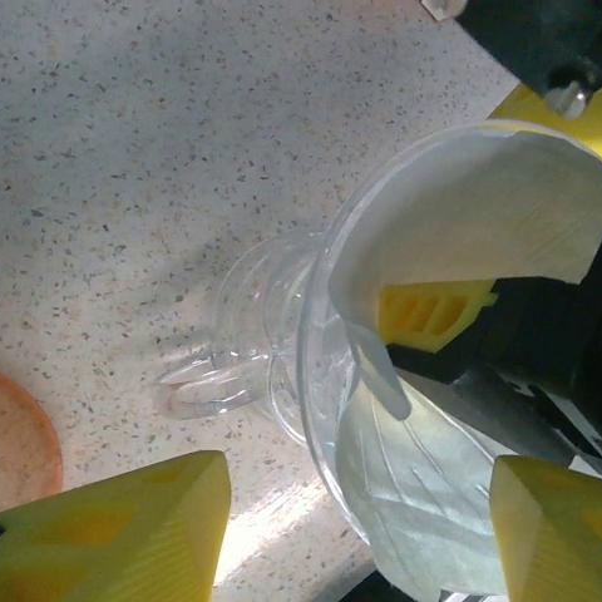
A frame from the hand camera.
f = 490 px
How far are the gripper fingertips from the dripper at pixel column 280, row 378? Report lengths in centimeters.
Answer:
17.5 centimeters
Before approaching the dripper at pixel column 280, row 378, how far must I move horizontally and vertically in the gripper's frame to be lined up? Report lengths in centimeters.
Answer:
left 4.3 centimeters, down 8.4 centimeters
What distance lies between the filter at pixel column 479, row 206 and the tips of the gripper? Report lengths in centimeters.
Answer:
6.8 centimeters
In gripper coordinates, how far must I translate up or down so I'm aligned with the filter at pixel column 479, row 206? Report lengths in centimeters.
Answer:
up 4.0 centimeters
